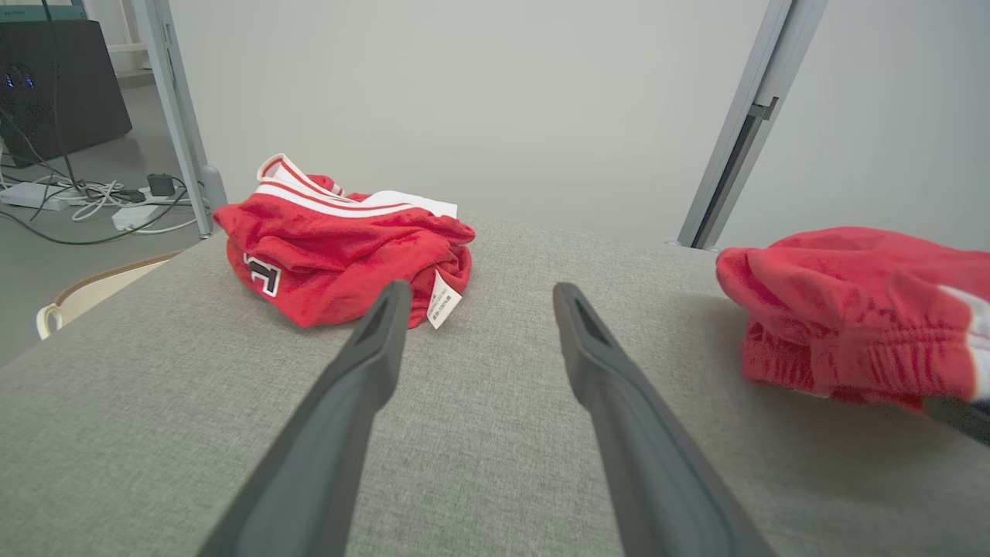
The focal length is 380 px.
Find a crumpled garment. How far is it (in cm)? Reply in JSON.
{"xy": [341, 248], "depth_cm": 24.3}
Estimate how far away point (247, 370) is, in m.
0.213
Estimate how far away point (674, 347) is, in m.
0.250
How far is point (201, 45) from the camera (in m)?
0.666
